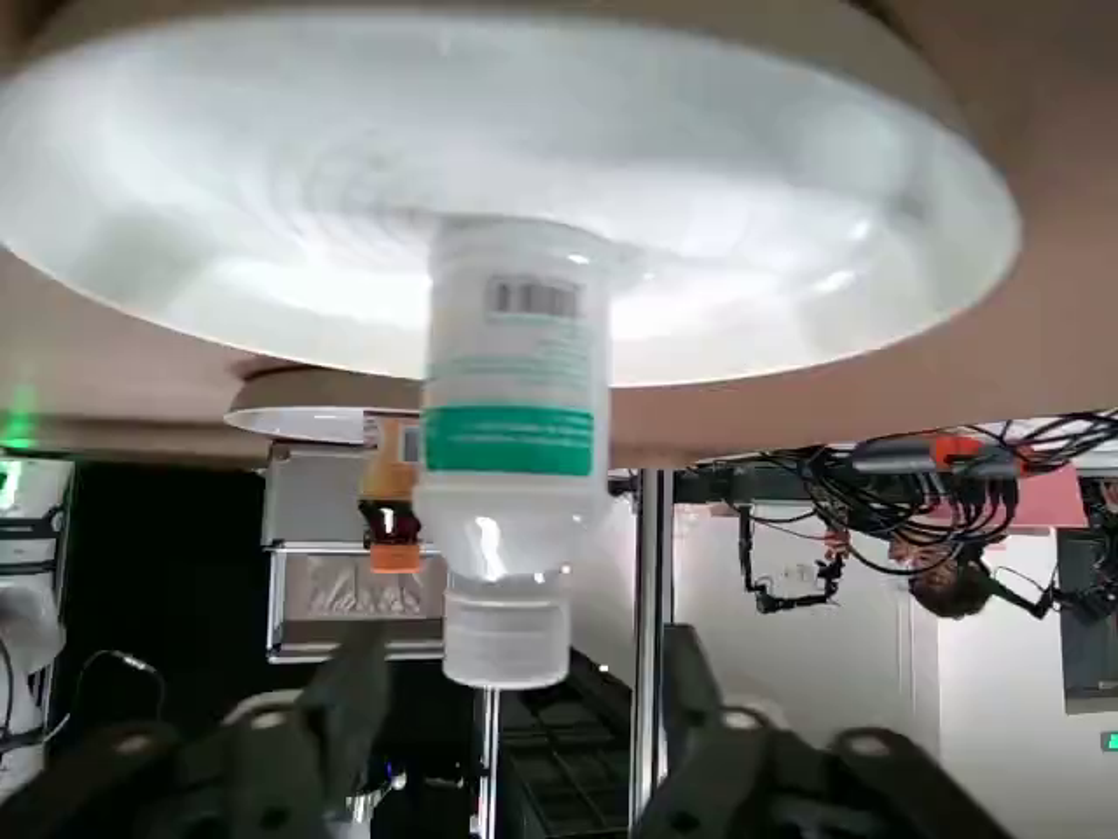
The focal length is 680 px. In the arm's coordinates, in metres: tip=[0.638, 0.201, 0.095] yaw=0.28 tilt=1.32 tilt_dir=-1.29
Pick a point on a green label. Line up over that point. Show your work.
Green label: at (467, 437)
Going straight down, the gripper lands at: (526, 649)
Error right in the image ≈ -0.011 m
Error up in the image ≈ 0.023 m
Image right, in the arm's axes = (cos(yaw), sin(yaw)) = (cos(0.28), sin(0.28)) = (0.961, 0.276)
Image up, in the arm's axes = (-sin(yaw), cos(yaw)) = (-0.276, 0.961)
Move = error right × image right + error up × image up = -0.011 × (0.961, 0.276) + 0.023 × (-0.276, 0.961) = (-0.017, 0.019) m
New position = tip + move = (0.638, 0.201) + (-0.017, 0.019) = (0.621, 0.220) m
Length of the move = √((-0.017)² + 0.019²) = 0.025 m
Already lined up (within 0.02 m)? 0.025 ≥ 0.02, so no
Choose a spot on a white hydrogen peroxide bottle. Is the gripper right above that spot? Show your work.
White hydrogen peroxide bottle: at (510, 493)
Going straight down, the gripper lands at: (526, 649)
Error right in the image ≈ -0.002 m
Error up in the image ≈ 0.021 m
Image right, in the arm's axes = (cos(yaw), sin(yaw)) = (cos(0.28), sin(0.28)) = (0.961, 0.276)
Image up, in the arm's axes = (-sin(yaw), cos(yaw)) = (-0.276, 0.961)
Move = error right × image right + error up × image up = -0.002 × (0.961, 0.276) + 0.021 × (-0.276, 0.961) = (-0.008, 0.020) m
New position = tip + move = (0.638, 0.201) + (-0.008, 0.020) = (0.630, 0.221) m
Length of the move = √((-0.008)² + 0.020²) = 0.022 m
Lined up (within 0.02 m)? 0.022 ≥ 0.02, so no
